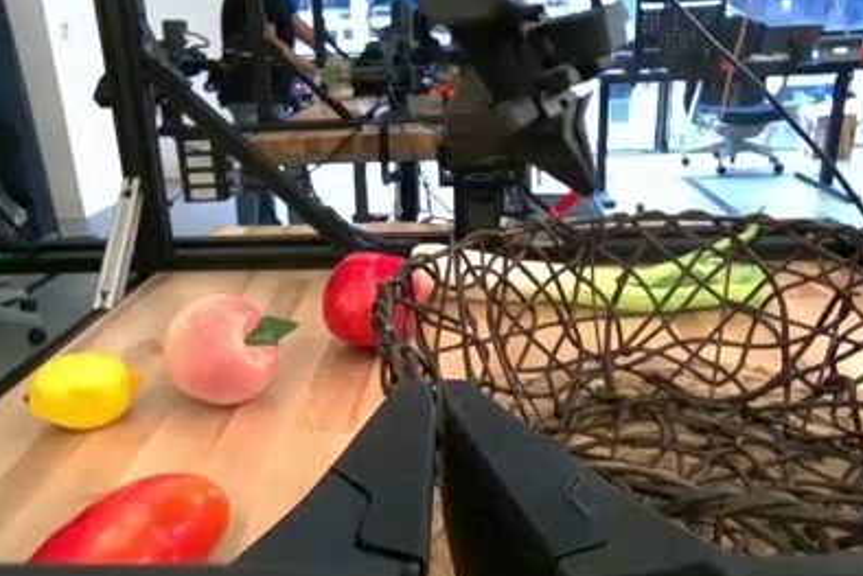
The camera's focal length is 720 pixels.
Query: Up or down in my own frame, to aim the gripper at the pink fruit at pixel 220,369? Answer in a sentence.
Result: In gripper coordinates, pointing straight at the pink fruit at pixel 220,369 requires the gripper to move down.
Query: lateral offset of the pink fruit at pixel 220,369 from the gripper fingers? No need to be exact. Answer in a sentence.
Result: Compared with the fingertips, the pink fruit at pixel 220,369 sits off to the side by 12 cm left.
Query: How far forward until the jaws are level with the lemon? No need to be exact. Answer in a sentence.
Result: The lemon lies ahead of the gripper tips, along the gripper axis, by 32 cm.
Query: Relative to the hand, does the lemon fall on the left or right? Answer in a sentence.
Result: Horizontally, the lemon is offset from the gripper to the left.
